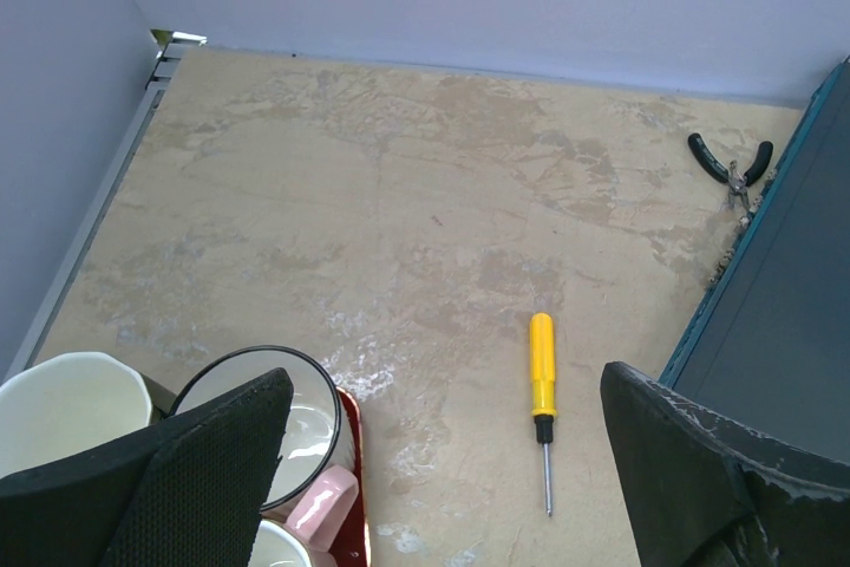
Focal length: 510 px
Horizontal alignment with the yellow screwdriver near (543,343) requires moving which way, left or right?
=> Right.
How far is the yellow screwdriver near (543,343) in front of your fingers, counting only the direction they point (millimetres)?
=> Roughly 148 mm.
